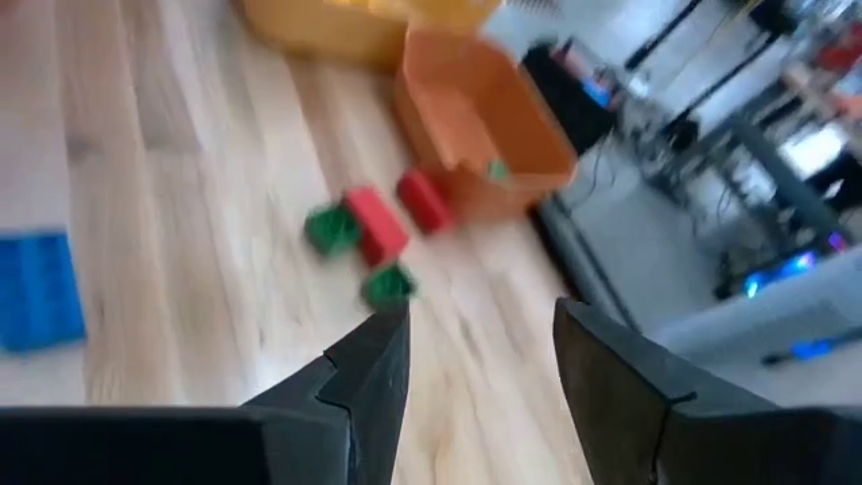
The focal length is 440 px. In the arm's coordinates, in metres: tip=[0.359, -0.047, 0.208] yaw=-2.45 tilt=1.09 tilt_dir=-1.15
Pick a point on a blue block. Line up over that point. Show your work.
Blue block: at (41, 302)
Where the gripper would land: (295, 472)
Offset right in the image ≈ -0.151 m
Offset up in the image ≈ 0.063 m
Image right, in the arm's axes = (cos(yaw), sin(yaw)) = (cos(-2.45), sin(-2.45)) = (-0.770, -0.638)
Image up, in the arm's axes = (-sin(yaw), cos(yaw)) = (0.638, -0.770)
Move = offset right · image right + offset up · image up = -0.151 · (-0.770, -0.638) + 0.063 · (0.638, -0.770) = (0.156, 0.048) m
Goal = tip + move = (0.359, -0.047) + (0.156, 0.048) = (0.515, 0.001) m
Length of the move = √(0.156² + 0.048²) = 0.163 m
Lined up before moving (within 0.02 m)? 0.163 ≥ 0.02, so no
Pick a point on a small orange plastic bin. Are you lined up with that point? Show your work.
Small orange plastic bin: at (455, 135)
Where the gripper would land: (295, 472)
Offset right in the image ≈ 0.108 m
Offset up in the image ≈ 0.359 m
Image right, in the arm's axes = (cos(yaw), sin(yaw)) = (cos(-2.45), sin(-2.45)) = (-0.770, -0.638)
Image up, in the arm's axes = (-sin(yaw), cos(yaw)) = (0.638, -0.770)
Move = offset right · image right + offset up · image up = 0.108 · (-0.770, -0.638) + 0.359 · (0.638, -0.770) = (0.146, -0.345) m
Goal = tip + move = (0.359, -0.047) + (0.146, -0.345) = (0.505, -0.392) m
Length of the move = √(0.146² + (-0.345)²) = 0.375 m
Lined up (within 0.02 m)? 0.375 ≥ 0.02, so no
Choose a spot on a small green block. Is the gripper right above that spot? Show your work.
Small green block: at (333, 231)
Where the gripper would land: (295, 472)
Offset right in the image ≈ -0.009 m (measured in the arm's xy plane; from this camera angle, the point appears right of the landing spot)
Offset up in the image ≈ 0.165 m
Image right, in the arm's axes = (cos(yaw), sin(yaw)) = (cos(-2.45), sin(-2.45)) = (-0.770, -0.638)
Image up, in the arm's axes = (-sin(yaw), cos(yaw)) = (0.638, -0.770)
Move = offset right · image right + offset up · image up = -0.009 · (-0.770, -0.638) + 0.165 · (0.638, -0.770) = (0.112, -0.121) m
Goal = tip + move = (0.359, -0.047) + (0.112, -0.121) = (0.471, -0.168) m
Length of the move = √(0.112² + (-0.121)²) = 0.165 m
Lined up (within 0.02 m)? 0.165 ≥ 0.02, so no
